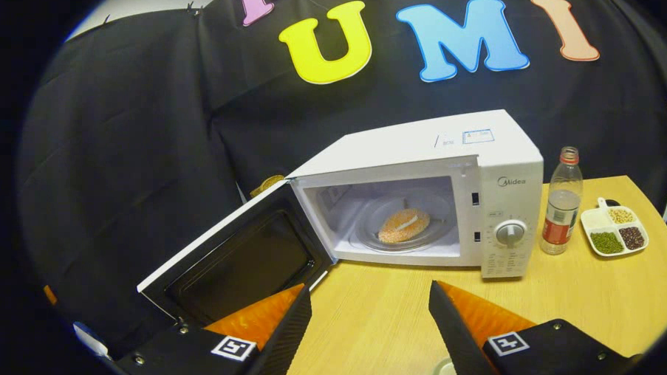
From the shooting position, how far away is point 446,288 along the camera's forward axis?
0.118 meters

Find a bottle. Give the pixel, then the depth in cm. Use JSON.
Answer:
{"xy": [561, 202], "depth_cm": 23.8}

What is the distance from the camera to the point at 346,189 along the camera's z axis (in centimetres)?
61.8

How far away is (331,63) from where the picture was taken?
645 mm

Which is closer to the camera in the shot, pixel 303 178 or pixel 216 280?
pixel 216 280

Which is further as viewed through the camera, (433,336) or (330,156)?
(330,156)

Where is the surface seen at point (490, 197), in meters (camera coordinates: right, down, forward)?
(0.188, 0.014, 0.242)

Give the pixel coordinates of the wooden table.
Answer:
(580, 295)

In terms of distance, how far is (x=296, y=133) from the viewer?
32.13 inches

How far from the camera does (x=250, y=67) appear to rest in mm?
769

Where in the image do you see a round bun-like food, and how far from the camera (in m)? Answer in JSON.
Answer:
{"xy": [404, 225], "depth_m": 0.492}

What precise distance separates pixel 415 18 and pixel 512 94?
360 mm

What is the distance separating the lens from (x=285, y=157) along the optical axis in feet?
2.910

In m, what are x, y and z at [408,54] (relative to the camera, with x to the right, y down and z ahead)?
(0.190, -0.421, 0.535)

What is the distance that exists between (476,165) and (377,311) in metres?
0.318

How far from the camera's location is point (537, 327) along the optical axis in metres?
0.053

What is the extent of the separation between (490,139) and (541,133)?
1.200 feet

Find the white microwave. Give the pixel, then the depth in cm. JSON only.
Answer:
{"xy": [484, 162], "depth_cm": 23.1}

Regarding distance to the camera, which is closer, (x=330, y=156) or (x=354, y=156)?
(x=354, y=156)

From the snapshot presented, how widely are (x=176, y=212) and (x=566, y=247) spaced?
1.325m

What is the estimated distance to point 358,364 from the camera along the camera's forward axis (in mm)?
268
